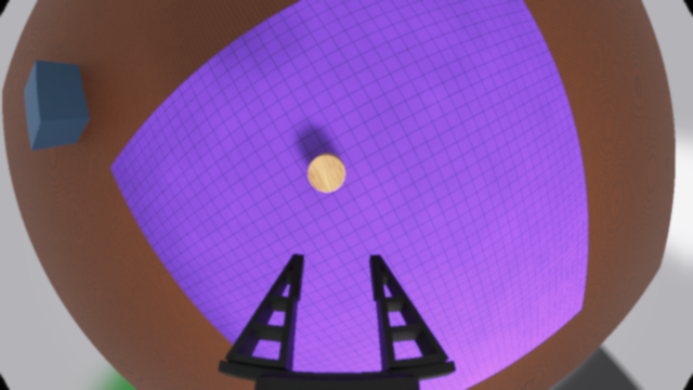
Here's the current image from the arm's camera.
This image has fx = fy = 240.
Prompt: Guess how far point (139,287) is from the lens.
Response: 125.9 centimeters, roughly.

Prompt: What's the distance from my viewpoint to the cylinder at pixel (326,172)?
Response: Roughly 22.6 centimeters from the viewpoint.

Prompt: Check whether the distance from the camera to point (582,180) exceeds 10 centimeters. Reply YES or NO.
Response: YES

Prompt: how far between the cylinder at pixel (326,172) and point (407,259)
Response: approx 14.6 centimeters

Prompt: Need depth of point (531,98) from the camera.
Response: 23.0 centimeters from the camera.

